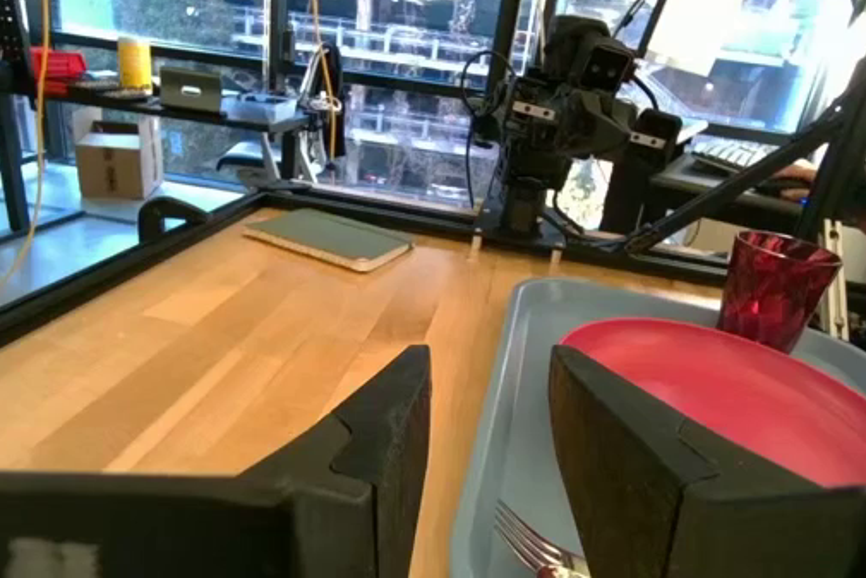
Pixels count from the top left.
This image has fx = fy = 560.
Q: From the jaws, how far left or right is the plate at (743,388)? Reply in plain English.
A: The off-center distance of the plate from the gripper centerline is 237 millimeters to the right.
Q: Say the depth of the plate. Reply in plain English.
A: Measured from the camera, the plate is 446 millimeters away.
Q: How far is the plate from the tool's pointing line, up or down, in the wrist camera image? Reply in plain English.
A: On the wrist cam picture, the plate is away from where the fingers aim, vertically, by 185 millimeters down.
